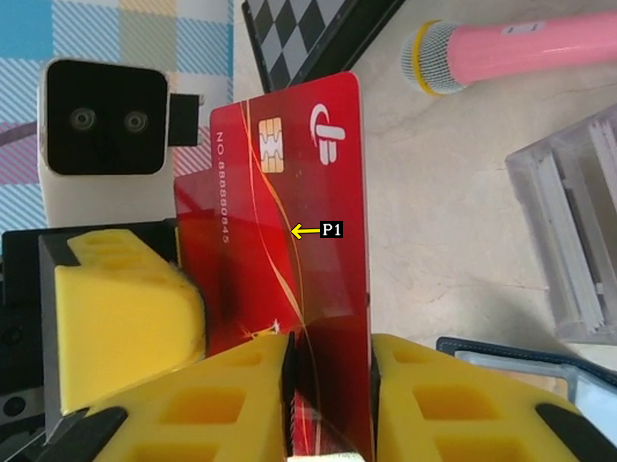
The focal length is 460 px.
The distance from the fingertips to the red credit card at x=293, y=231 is 2.7 centimetres.
